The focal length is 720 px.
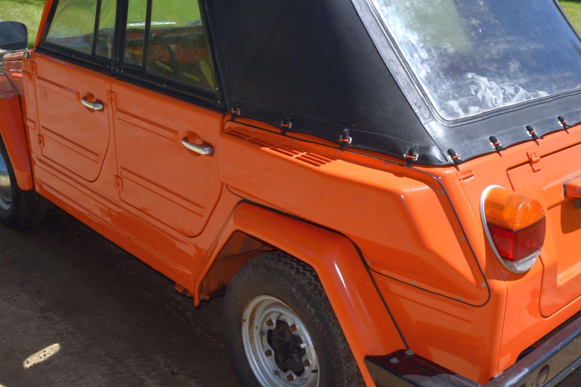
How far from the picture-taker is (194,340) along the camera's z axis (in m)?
4.18

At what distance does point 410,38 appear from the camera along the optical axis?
9.79ft

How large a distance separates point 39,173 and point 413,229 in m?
3.34

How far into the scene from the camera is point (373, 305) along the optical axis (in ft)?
9.00

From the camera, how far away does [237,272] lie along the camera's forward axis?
3332 millimetres

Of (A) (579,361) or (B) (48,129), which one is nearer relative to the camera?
(A) (579,361)

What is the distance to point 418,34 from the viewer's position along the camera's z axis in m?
3.03

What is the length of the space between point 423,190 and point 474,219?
21 cm

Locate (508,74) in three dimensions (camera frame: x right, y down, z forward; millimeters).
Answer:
(985, -540, 3182)

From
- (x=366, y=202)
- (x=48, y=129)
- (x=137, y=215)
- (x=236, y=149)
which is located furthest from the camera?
(x=48, y=129)

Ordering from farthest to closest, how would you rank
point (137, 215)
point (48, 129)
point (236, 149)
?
point (48, 129) > point (137, 215) > point (236, 149)

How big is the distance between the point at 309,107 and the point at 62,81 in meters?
2.09

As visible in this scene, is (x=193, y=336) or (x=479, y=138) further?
(x=193, y=336)

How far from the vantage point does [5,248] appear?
540 cm

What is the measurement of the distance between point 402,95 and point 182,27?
131 cm

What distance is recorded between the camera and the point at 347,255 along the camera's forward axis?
2751mm

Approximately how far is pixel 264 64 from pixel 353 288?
3.55ft

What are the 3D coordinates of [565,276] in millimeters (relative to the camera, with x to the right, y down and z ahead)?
(1118, 337, 2819)

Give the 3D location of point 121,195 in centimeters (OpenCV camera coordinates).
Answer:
(-94, 1, 410)

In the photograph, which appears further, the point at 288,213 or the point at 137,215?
the point at 137,215

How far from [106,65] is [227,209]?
1.32 m

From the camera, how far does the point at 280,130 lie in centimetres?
308

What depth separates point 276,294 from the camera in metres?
3.08
